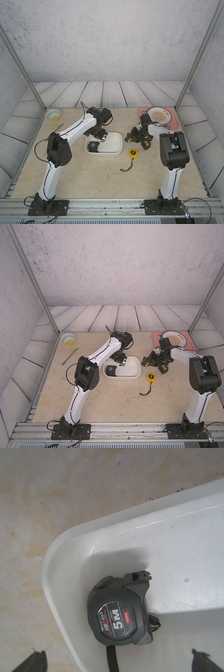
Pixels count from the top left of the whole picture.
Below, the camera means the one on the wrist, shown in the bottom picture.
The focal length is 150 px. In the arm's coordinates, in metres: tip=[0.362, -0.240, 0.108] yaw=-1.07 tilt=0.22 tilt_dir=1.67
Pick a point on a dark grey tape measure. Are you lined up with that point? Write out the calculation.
Dark grey tape measure: pixel (116, 611)
Spot straight below the gripper: (124, 604)
Gap right in the picture: about -0.007 m
Gap up in the picture: about -0.008 m
Picture right, in the arm's axes = (cos(yaw), sin(yaw)) = (cos(-1.07), sin(-1.07)) = (0.480, -0.877)
Picture up, in the arm's axes = (-sin(yaw), cos(yaw)) = (0.877, 0.480)
Move = gap right * picture right + gap up * picture up = -0.007 * (0.480, -0.877) + (-0.008) * (0.877, 0.480) = (-0.010, 0.002) m
Target = tip + move = (0.362, -0.240) + (-0.010, 0.002) = (0.352, -0.238) m
Length of the move = sqrt((-0.010)^2 + 0.002^2) = 0.010 m
Lined up (within 0.02 m)? 0.010 < 0.02, so yes
